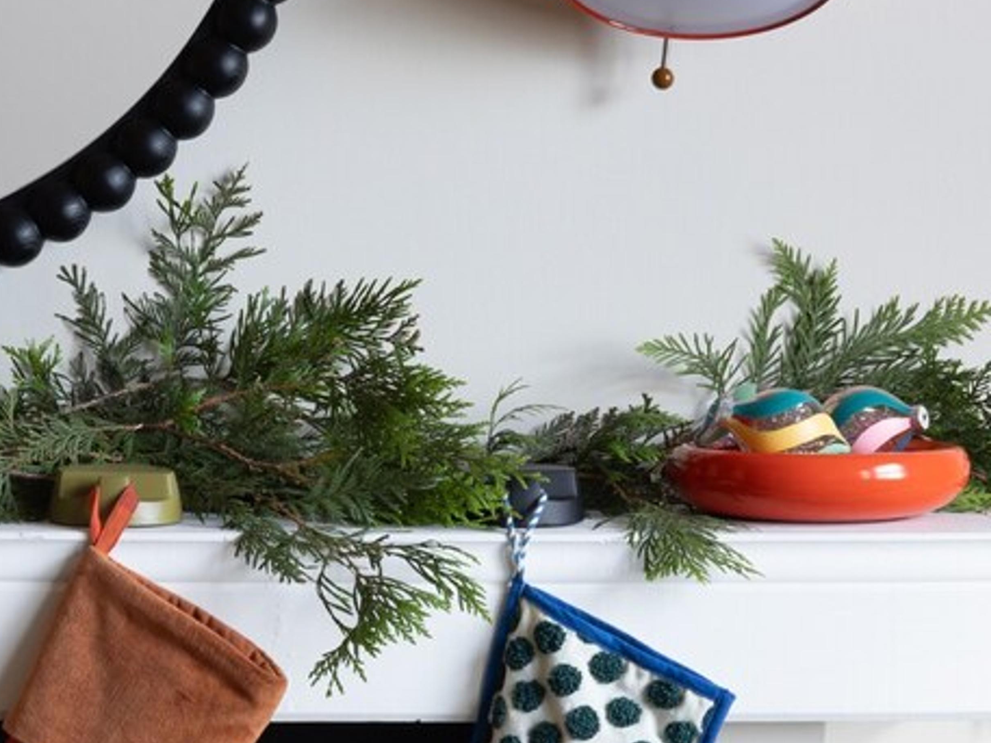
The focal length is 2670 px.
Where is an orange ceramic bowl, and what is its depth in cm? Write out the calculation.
Position in the image: (820, 483)
Endpoints: (669, 481), (966, 481)
Size in pixels = 966 - 669 = 297 px
Physical size ≈ 18.5 cm
Distance from the camera = focal length · physical size / size in pixels = 2670 · 18.5 / 297 = 166.3 cm
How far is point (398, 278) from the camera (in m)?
1.838
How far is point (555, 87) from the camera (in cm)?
182.9
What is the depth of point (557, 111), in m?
1.831
